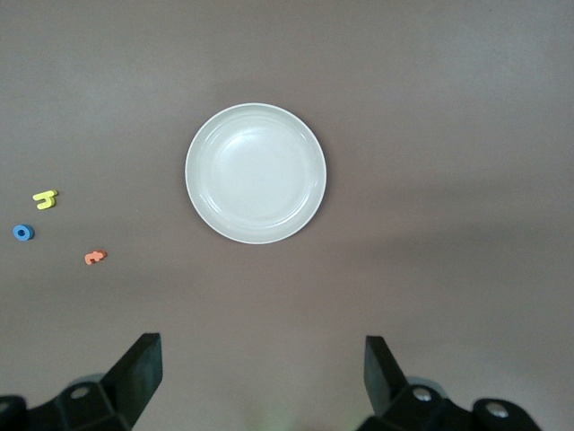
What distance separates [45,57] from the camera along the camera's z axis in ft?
1.560

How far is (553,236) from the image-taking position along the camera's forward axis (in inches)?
20.59

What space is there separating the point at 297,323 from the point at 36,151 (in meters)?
0.478

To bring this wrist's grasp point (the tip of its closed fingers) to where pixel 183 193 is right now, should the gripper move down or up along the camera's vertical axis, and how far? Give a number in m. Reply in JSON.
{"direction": "up", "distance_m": 0.095}

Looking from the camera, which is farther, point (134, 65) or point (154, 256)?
point (154, 256)

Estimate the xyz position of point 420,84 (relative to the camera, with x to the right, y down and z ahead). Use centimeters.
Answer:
(18.0, -18.2, 47.5)

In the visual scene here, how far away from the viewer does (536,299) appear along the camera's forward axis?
0.548 metres

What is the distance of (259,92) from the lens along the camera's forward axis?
48.2cm

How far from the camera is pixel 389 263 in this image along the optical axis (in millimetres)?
539

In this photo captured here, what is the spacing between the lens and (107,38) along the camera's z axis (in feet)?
1.535

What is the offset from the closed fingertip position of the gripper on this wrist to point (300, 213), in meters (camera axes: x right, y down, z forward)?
(0.026, -0.065, 0.346)

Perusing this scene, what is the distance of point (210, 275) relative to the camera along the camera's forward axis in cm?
55.2

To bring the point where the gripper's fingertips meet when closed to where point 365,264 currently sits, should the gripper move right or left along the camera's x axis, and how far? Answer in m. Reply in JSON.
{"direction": "right", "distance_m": 0.129}

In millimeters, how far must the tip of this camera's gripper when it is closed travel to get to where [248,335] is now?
440

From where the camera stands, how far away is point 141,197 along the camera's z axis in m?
0.524

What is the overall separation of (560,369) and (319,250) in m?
0.455

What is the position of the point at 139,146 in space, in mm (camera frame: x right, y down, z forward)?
(-219, -102, 505)

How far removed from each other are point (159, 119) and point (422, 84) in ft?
1.224

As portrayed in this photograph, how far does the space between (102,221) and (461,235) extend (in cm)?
55.2

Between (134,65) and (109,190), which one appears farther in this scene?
(109,190)

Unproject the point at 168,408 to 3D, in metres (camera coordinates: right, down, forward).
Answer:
(-0.219, 0.345, 0.621)

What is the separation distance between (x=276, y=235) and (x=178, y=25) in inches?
12.49

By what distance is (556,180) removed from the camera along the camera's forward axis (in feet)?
1.651

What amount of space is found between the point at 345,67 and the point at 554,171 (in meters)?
0.339

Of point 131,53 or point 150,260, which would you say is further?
point 150,260
